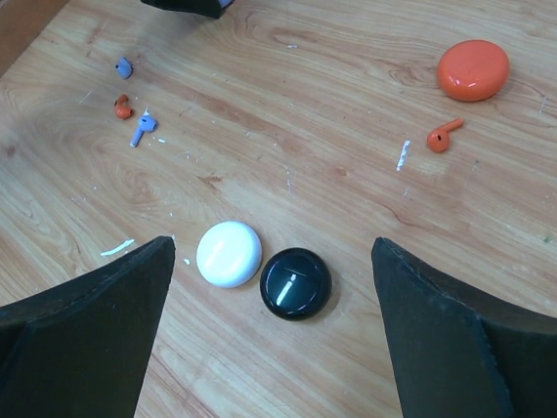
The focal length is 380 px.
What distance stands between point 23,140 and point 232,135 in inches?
10.21

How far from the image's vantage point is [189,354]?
27.9 cm

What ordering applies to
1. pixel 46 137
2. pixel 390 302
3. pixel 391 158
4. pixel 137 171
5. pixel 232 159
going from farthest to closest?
pixel 46 137 > pixel 137 171 > pixel 232 159 > pixel 391 158 > pixel 390 302

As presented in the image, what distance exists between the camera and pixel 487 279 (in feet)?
0.772

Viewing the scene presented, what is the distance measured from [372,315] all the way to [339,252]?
1.90 inches

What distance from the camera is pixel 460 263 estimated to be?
24.3cm

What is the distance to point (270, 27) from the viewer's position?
1.216 feet

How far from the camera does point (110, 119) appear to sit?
15.51 inches

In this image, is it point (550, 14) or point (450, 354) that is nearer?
point (450, 354)

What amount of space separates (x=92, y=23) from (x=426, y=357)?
532 mm

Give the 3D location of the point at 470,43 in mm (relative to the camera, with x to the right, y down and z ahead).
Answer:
(144, -124, 275)

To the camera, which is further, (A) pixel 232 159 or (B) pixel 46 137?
(B) pixel 46 137

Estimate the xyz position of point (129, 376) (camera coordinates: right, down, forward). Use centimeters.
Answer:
(-4.3, 4.9, 11.2)

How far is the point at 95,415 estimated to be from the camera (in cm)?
9.3

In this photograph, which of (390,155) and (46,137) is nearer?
(390,155)

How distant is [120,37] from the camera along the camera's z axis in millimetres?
440

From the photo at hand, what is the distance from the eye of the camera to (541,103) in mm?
262

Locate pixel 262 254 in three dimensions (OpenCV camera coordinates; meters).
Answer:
(-0.012, 0.034, 0.288)

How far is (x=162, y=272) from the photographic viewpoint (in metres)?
0.140

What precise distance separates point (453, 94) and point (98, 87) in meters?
0.363

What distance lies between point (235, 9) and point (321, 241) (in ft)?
0.903

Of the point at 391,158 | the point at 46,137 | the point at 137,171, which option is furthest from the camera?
the point at 46,137

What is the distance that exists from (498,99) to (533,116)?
27 millimetres
